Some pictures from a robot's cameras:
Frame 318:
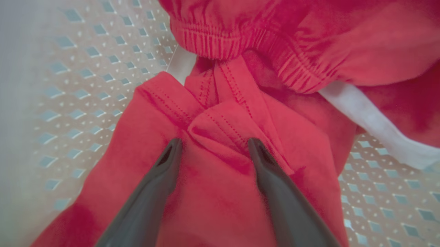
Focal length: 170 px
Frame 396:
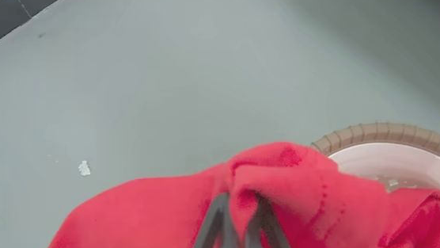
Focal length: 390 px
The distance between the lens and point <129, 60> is 46.2 cm.
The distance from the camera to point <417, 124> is 37.0 cm.
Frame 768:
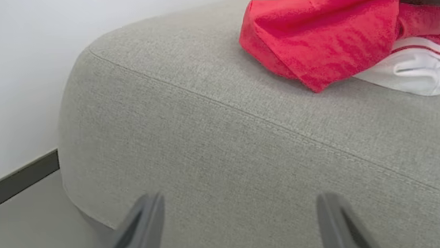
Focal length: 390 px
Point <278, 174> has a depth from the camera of 35.9 cm.
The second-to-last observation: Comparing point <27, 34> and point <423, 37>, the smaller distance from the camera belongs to point <423, 37>.
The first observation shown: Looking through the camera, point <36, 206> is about 8.3 cm away.
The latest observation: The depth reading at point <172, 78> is 41.3 cm.
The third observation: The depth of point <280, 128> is 36.3 cm.
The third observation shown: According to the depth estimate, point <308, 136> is 35.5 cm from the camera.
